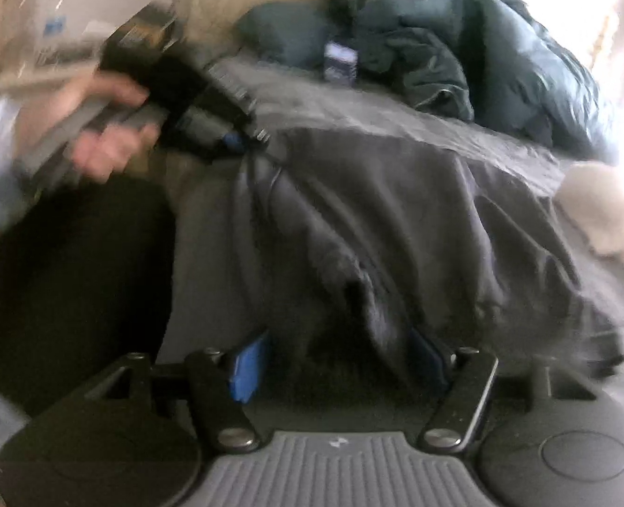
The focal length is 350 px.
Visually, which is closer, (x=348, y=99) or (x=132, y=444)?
(x=132, y=444)

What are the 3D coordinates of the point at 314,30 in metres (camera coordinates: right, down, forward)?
(-0.003, -0.488, 0.656)

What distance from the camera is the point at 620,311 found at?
0.688ft

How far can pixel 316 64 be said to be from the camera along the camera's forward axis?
25.43 inches

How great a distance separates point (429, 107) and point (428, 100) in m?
0.02

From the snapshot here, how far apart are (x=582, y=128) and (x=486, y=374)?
905 mm

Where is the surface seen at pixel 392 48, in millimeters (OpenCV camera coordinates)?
(158, -424, 619)

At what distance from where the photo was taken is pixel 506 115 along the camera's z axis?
2.126ft

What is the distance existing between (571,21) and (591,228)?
1498mm

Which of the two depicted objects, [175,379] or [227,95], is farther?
[227,95]

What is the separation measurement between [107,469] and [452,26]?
2.808ft

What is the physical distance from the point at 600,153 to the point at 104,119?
3.533 feet

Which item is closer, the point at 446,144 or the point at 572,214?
the point at 572,214

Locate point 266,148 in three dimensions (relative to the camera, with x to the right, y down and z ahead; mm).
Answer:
(-39, -88, 283)

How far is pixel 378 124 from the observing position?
447 millimetres

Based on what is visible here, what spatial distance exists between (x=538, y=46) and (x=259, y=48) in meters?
0.64

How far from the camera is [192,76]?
0.23m

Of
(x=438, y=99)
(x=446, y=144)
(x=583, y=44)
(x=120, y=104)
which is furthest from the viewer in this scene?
(x=583, y=44)

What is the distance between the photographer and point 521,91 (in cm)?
59.2

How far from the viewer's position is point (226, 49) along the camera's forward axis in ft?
2.30

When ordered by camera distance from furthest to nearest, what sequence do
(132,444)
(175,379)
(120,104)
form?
(120,104), (175,379), (132,444)

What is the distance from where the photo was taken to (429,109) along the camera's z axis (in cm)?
59.2

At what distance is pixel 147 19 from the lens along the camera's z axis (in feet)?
0.77
